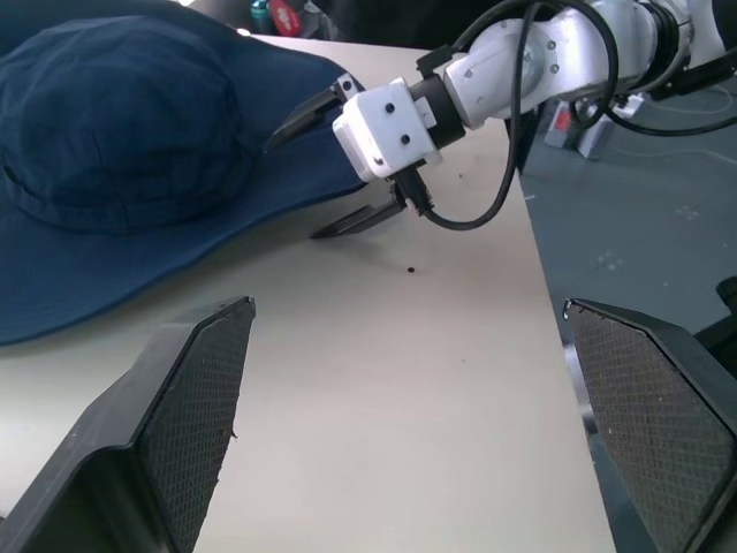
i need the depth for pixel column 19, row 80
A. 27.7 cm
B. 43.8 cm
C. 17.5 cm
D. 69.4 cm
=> A
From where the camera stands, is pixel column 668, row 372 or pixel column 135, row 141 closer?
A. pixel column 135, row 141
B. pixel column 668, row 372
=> B
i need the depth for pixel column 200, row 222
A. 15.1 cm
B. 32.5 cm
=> B
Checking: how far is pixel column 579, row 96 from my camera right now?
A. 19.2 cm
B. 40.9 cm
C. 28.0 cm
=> C
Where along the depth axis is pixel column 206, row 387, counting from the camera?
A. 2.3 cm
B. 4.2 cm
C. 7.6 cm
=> C
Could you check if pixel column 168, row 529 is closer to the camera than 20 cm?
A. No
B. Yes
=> B
